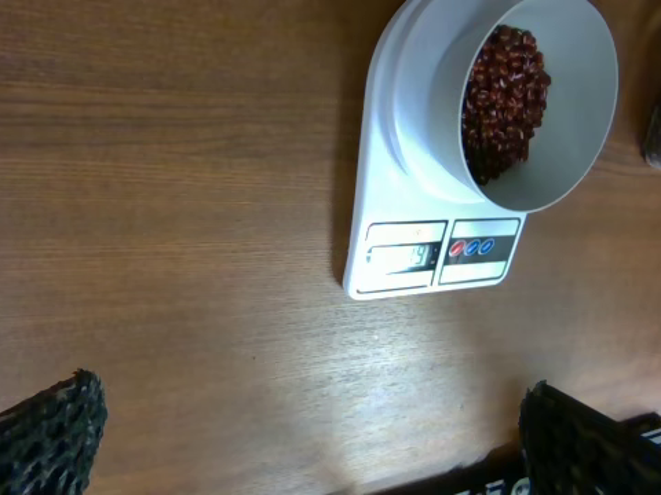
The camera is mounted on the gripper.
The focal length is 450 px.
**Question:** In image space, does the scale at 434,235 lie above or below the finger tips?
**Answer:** The scale at 434,235 appears above the finger tips in the picture.

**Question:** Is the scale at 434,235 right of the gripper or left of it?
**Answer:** It's right for the scale at 434,235.

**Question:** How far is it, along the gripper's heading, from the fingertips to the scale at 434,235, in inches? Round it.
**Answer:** Something like 9 in.

